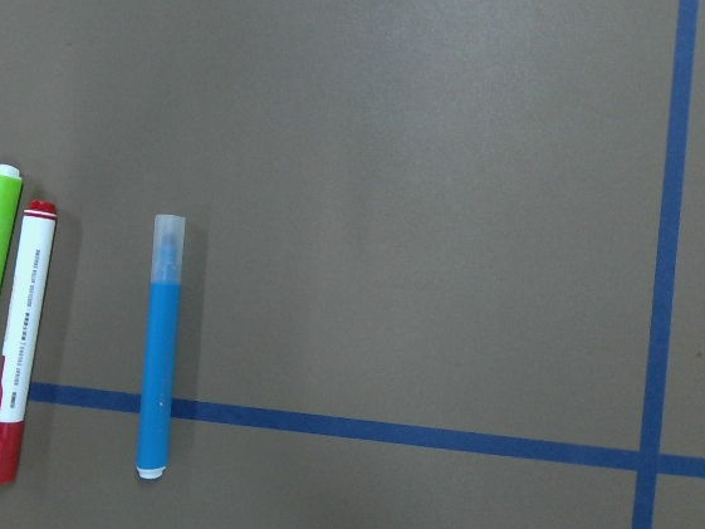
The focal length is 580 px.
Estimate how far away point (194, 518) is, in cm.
30.0
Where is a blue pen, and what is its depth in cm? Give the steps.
Pixel: (170, 228)
Edges: (151, 477), (171, 215)
Size in pixels = √((171 - 151)² + (477 - 215)²) = 263 px
Actual size ≈ 13.2 cm
Depth = focal length × actual size / size in pixels = 580 × 13.2 / 263 = 29.1 cm
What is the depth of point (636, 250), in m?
0.300
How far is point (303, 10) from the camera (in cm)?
31.2
